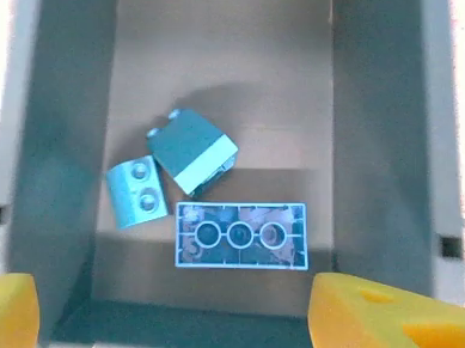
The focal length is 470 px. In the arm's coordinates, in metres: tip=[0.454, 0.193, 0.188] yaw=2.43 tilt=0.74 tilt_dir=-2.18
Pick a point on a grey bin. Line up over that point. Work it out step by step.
Grey bin: at (379, 71)
Spot straight below the gripper: (201, 270)
Gap right in the image ≈ 0.079 m
Gap up in the image ≈ 0.081 m
Image right, in the arm's axes = (cos(yaw), sin(yaw)) = (cos(2.43), sin(2.43)) = (-0.757, 0.653)
Image up, in the arm's axes = (-sin(yaw), cos(yaw)) = (-0.653, -0.757)
Move = gap right · image right + gap up · image up = 0.079 · (-0.757, 0.653) + 0.081 · (-0.653, -0.757) = (-0.113, -0.010) m
Target = tip + move = (0.454, 0.193) + (-0.113, -0.010) = (0.341, 0.183) m
Distance to move = √((-0.113)² + (-0.010)²) = 0.113 m
Lined up already (within 0.02 m)? 0.113 ≥ 0.02, so no
